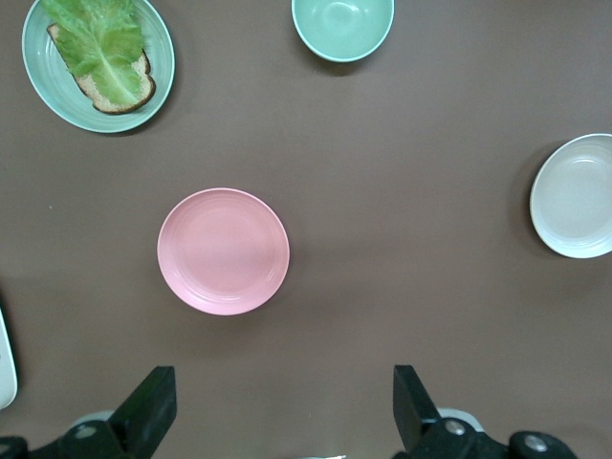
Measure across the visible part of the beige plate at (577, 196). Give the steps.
True size ≈ 18.5 cm
Opposite edges: (570, 141), (570, 257)
Size in pixels = 257 - 141 = 116 px
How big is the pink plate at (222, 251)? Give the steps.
True size ≈ 20.0 cm
Opposite edges: (177, 205), (270, 298)
Size in pixels = sqrt((270 - 177)^2 + (298 - 205)^2) = 132 px
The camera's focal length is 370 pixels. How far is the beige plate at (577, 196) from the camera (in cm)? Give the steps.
Distance = focal length * true size / size in pixels = 370 * 18.5 / 116 = 59.0 cm
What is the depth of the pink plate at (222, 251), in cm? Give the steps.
Distance = focal length * true size / size in pixels = 370 * 20.0 / 132 = 56.1 cm
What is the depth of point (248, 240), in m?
0.581
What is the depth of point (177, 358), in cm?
61.4
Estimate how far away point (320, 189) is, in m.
0.575
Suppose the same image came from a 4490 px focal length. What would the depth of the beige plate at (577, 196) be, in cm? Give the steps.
Distance = focal length * true size / size in pixels = 4490 * 18.5 / 116 = 716.1 cm
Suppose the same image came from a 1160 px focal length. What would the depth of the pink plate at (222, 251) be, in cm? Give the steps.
Distance = focal length * true size / size in pixels = 1160 * 20.0 / 132 = 175.8 cm
